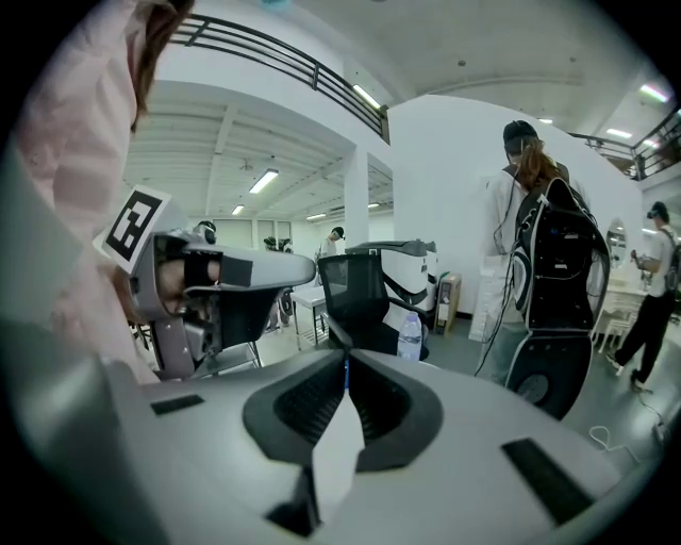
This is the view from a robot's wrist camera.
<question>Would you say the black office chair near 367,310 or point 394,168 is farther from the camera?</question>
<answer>point 394,168</answer>
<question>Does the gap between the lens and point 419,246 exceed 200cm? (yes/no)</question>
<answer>no</answer>
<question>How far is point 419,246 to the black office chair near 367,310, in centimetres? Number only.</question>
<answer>66</answer>
